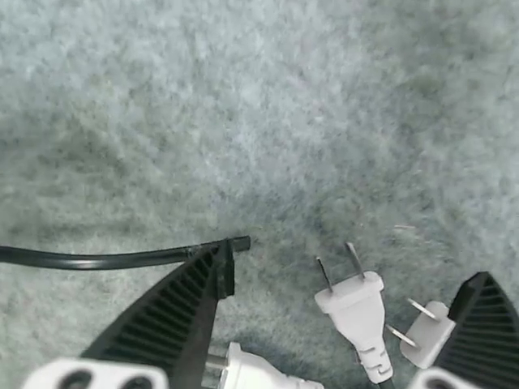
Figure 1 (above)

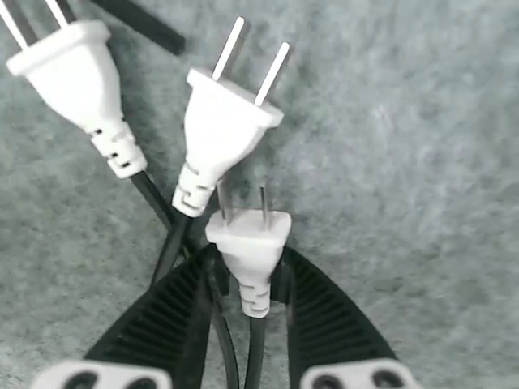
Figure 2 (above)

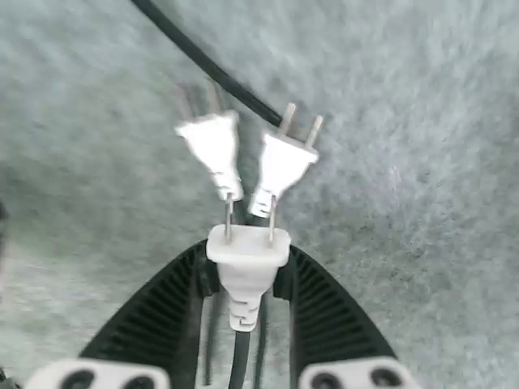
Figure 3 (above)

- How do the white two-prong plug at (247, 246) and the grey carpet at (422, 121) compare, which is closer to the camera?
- The white two-prong plug.
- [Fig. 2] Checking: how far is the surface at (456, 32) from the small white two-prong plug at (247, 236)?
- Just about 8.5 centimetres.
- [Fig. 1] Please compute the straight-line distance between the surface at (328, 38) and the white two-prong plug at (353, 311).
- Somewhere around 9.8 centimetres.
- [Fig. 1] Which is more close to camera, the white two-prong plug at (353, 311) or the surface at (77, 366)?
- The nearer one is the surface at (77, 366).
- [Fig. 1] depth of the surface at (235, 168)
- 13.3 centimetres.
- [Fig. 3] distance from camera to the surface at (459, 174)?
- Close to 17.4 centimetres.
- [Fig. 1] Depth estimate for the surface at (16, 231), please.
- About 12.9 centimetres.
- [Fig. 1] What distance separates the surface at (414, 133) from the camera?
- 13.8 centimetres.
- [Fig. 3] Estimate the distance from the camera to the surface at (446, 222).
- Close to 18.7 centimetres.
